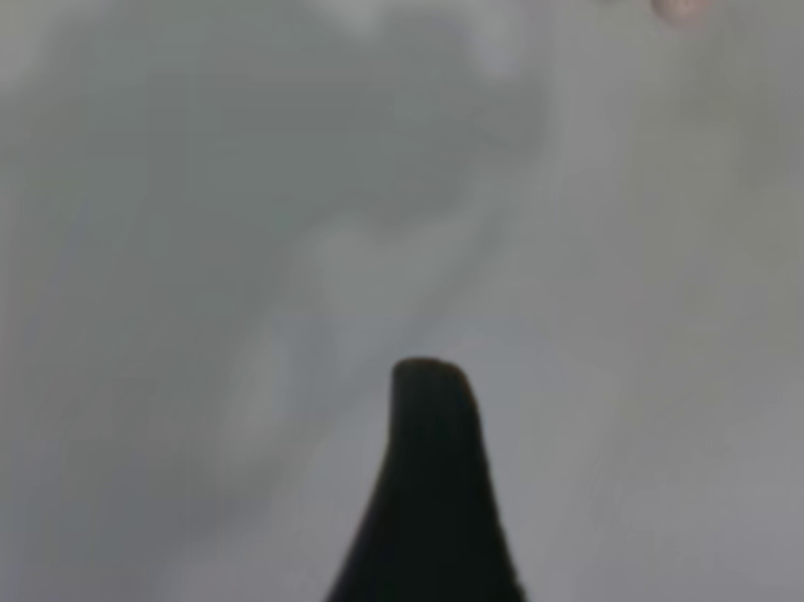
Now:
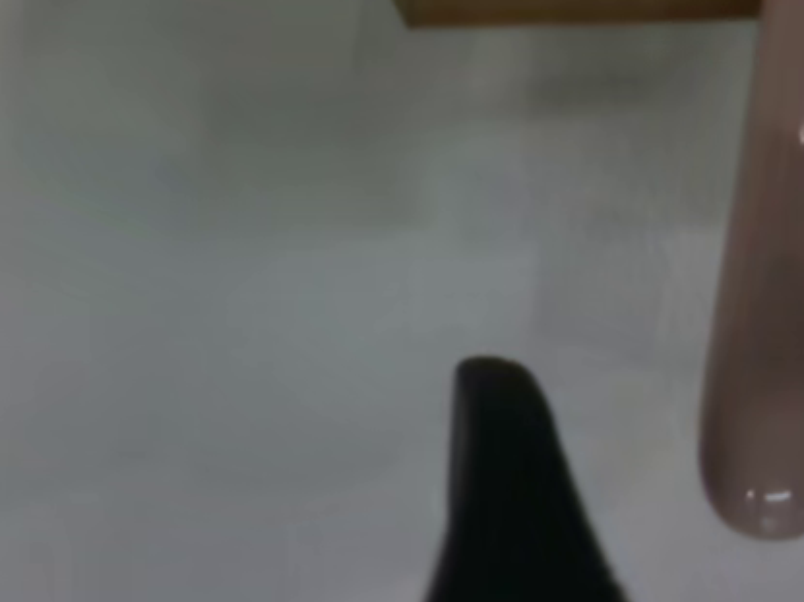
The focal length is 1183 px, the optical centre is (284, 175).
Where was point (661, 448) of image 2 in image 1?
[632, 147]
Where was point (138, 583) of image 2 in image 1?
[350, 203]
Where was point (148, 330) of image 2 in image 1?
[378, 47]
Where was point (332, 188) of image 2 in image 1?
out of view
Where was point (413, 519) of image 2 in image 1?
[500, 179]
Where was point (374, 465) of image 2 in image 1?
[483, 142]
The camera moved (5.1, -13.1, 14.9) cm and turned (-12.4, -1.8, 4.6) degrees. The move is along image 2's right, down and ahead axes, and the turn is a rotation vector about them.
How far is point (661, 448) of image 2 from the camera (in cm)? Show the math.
In image 1: (632, 147)
Lens distortion: small
Corrected for the turn = (632, 147) rotated by (12.4, 1.8, -4.6) degrees = (671, -147)
Disparity in y = -147 − 448 = -595 px
Pixels from centre = -147 − 175 = -322 px
Depth = (focal length × move down − pixels from centre × move ahead) / disparity = (1183 × (-13.1) − (-322) × 14.9) / (-595) = (-15497.3 − (-4797.8)) / (-595) = -10699.5 / (-595) = 18.0 cm
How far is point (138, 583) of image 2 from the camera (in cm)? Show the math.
In image 1: (350, 203)
Lens distortion: small
Corrected for the turn = (350, 203) rotated by (12.4, 1.8, -4.6) degrees = (381, -63)
Disparity in y = -63 − 583 = -646 px
Pixels from centre = -63 − 175 = -238 px
Depth = (focal length × move down − pixels from centre × move ahead) / disparity = (1183 × (-13.1) − (-238) × 14.9) / (-646) = (-15497.3 − (-3546.2)) / (-646) = -11951.1 / (-646) = 18.5 cm
